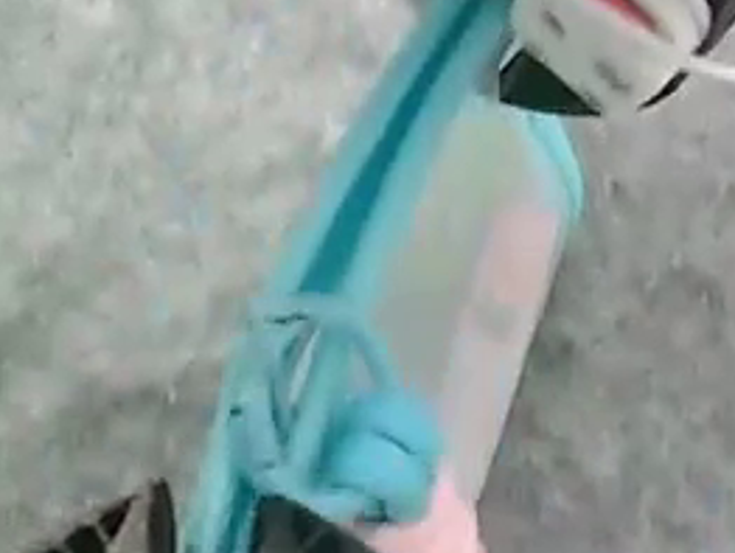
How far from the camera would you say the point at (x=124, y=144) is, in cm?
27.2cm
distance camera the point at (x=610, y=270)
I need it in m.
0.298m
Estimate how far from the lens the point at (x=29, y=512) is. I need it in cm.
22.9cm
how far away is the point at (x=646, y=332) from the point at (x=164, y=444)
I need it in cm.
11.6cm
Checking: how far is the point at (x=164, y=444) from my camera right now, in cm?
24.3cm
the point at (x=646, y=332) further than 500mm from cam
no
